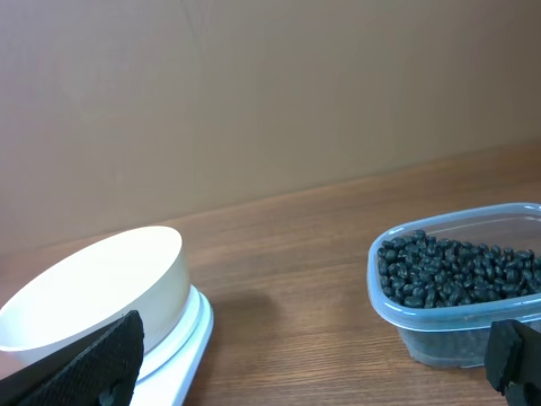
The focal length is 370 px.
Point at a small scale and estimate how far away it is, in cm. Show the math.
Location: (170, 362)
Edge pixels: (158, 344), (198, 361)
Size in pixels = sqrt((198 - 158)^2 + (361 - 344)^2) = 43 px
Physical size ≈ 3.9 cm
Distance = focal length * physical size / size in pixels = 370 * 3.9 / 43 = 33.6 cm
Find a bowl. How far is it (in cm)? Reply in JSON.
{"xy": [445, 332], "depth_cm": 23.2}
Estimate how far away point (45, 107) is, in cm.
61.7
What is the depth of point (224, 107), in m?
0.595
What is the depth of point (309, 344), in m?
0.332
